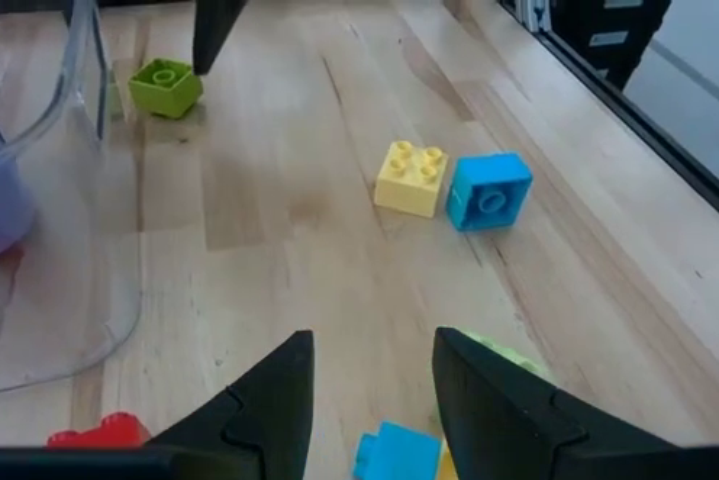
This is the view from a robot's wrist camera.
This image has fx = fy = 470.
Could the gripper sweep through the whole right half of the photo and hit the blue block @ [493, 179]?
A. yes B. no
A
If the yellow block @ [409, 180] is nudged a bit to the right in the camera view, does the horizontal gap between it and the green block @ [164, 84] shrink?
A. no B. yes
A
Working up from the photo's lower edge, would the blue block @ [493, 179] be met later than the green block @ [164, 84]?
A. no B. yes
A
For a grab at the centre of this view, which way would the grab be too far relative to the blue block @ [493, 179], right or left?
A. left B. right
A
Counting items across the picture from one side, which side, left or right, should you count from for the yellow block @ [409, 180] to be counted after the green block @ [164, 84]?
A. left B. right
A
